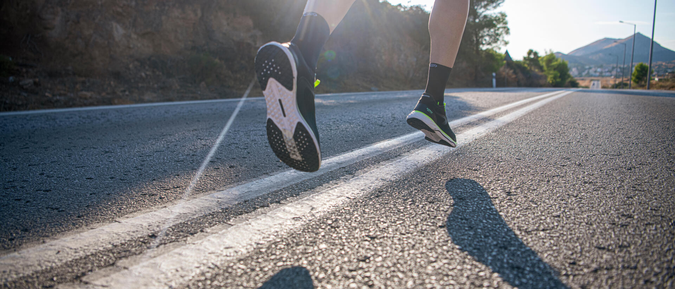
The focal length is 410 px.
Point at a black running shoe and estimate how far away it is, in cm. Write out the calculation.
Position in the image: (289, 105)
Edge pixels: (275, 41), (303, 171)
Apparent size = sqrt((303 - 275)^2 + (171 - 41)^2) = 133 px
Physical size: about 27.0 cm
Depth = focal length * physical size / apparent size = 410 * 27.0 / 133 = 83.2 cm
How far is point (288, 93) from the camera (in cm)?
83.3
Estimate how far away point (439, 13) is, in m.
1.139
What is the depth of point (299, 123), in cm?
81.5
